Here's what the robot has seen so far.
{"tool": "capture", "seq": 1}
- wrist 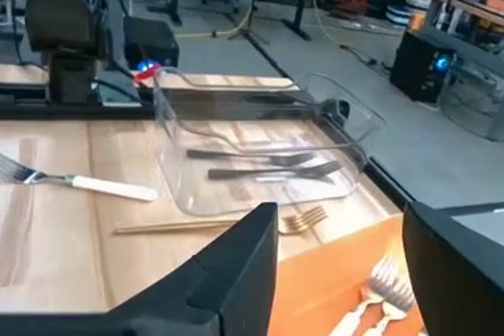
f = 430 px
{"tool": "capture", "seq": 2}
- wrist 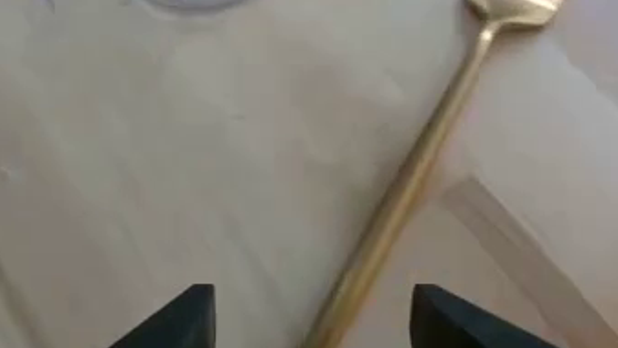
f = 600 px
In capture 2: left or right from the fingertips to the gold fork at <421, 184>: right
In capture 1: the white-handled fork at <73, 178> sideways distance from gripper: 10.3 inches left
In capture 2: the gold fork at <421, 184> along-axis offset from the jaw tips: 2.4 inches
